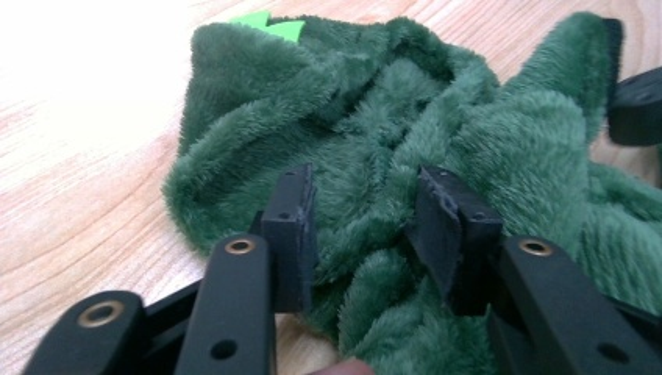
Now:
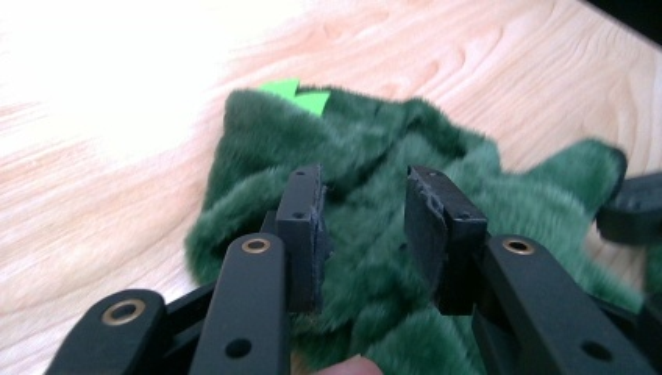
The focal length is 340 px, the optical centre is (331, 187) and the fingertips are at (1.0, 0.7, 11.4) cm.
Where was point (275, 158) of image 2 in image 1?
[251, 92]
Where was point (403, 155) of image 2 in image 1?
[392, 78]
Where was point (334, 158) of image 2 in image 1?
[316, 84]
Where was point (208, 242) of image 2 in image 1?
[189, 188]
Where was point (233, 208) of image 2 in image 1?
[211, 149]
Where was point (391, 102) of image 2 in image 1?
[372, 24]
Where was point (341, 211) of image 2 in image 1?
[326, 143]
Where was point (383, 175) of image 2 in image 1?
[371, 101]
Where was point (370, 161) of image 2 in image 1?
[356, 88]
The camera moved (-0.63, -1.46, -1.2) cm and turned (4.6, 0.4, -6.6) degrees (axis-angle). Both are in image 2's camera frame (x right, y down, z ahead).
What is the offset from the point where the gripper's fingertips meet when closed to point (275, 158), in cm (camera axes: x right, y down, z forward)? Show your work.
Match in image 1: (251, 92)
Lens distortion: small
Corrected for the turn = (251, 92) rotated by (-4.6, -0.4, 6.6) degrees = (260, 112)
Disparity in y = 112 - 158 = -46 px
Pixels from centre = 112 - 187 = -75 px
Depth = (focal length × move down - pixels from centre × move ahead) / disparity = (340 × (-1.46) - (-75) × (-1.2)) / (-46) = (-496.4 - 90) / (-46) = -586.4 / (-46) = 12.7 cm
Right of the camera = (x - centre x) × depth / focal length = (275 - 331) × 12.7 / 340 = -2.1 cm
Down from the camera = (y - centre y) × depth / focal length = (158 - 187) × 12.7 / 340 = -1.1 cm
Offset = (right, down, depth) - fingertips = (-2.1, -1.1, 12.7) - (1.0, 0.7, 11.4) = (-3.1, -1.8, 1.3) cm
Would closing now pinch that exact spot? no
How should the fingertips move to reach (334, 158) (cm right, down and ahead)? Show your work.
Match in image 1: (316, 84)
Lens distortion: small
Corrected for the turn = (316, 84) rotated by (-4.6, -0.4, 6.6) degrees = (324, 112)
Disparity in y = 112 - 158 = -46 px
Pixels from centre = 112 - 187 = -75 px
Depth = (focal length × move down - pixels from centre × move ahead) / disparity = (340 × (-1.46) - (-75) × (-1.2)) / (-46) = (-496.4 - 90) / (-46) = -586.4 / (-46) = 12.7 cm
Right of the camera = (x - centre x) × depth / focal length = (334 - 331) × 12.7 / 340 = 0.1 cm
Down from the camera = (y - centre y) × depth / focal length = (158 - 187) × 12.7 / 340 = -1.1 cm
Offset = (right, down, depth) - fingertips = (0.1, -1.1, 12.7) - (1.0, 0.7, 11.4) = (-0.9, -1.8, 1.3) cm
Would closing now pinch that exact spot? no
